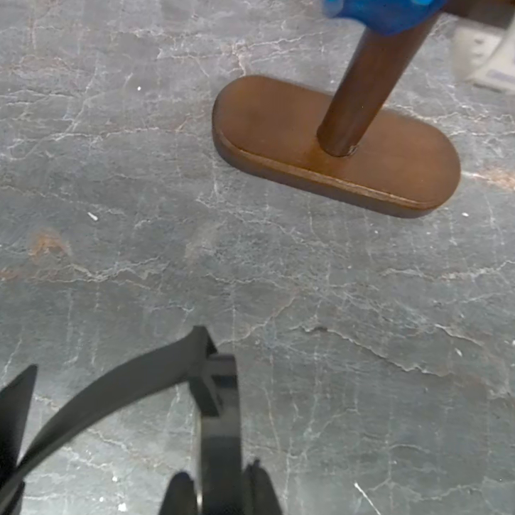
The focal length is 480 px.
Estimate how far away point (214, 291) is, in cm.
23.2
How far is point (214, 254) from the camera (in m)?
0.24
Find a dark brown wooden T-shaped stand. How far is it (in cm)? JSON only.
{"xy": [367, 156], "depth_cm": 23.6}
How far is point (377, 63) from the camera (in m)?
0.17
